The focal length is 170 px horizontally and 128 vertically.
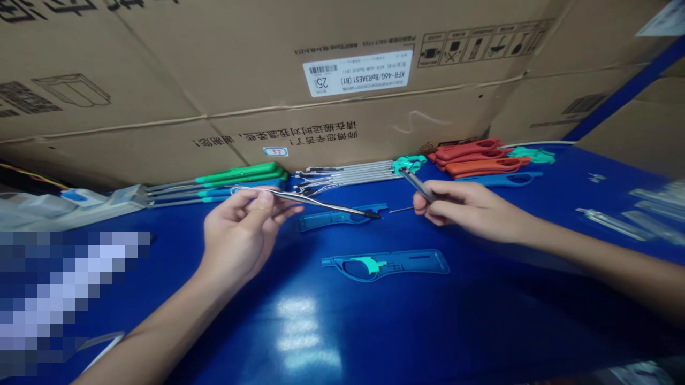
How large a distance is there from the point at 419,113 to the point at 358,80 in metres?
0.13

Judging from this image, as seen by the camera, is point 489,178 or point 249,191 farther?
point 489,178

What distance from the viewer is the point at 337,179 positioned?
35.3 cm

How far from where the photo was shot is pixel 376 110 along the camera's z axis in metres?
0.29

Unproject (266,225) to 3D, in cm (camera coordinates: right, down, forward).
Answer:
(-9.8, 5.3, 20.7)

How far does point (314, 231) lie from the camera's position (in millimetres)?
266

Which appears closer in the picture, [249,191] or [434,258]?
[249,191]

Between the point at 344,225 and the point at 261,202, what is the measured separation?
13.6cm

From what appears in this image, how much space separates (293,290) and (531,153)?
559 millimetres

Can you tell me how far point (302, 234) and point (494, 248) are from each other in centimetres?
26.7

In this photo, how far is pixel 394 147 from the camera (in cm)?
36.6

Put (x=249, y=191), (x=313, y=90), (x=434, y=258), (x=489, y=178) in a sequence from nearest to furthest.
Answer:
(x=249, y=191) → (x=434, y=258) → (x=313, y=90) → (x=489, y=178)

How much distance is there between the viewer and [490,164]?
1.028ft

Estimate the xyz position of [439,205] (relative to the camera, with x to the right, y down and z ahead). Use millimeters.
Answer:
(91, 18, 172)

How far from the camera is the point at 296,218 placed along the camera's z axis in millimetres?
282

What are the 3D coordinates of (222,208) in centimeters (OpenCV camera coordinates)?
(-12.8, 2.2, 17.5)

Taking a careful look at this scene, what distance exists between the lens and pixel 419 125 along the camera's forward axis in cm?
32.4

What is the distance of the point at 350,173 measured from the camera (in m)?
0.37

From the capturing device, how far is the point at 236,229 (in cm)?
15.3

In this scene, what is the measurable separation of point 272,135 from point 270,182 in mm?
112

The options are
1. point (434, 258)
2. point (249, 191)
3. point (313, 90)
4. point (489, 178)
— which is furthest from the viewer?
point (489, 178)

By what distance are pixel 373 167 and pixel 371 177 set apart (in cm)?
4.3
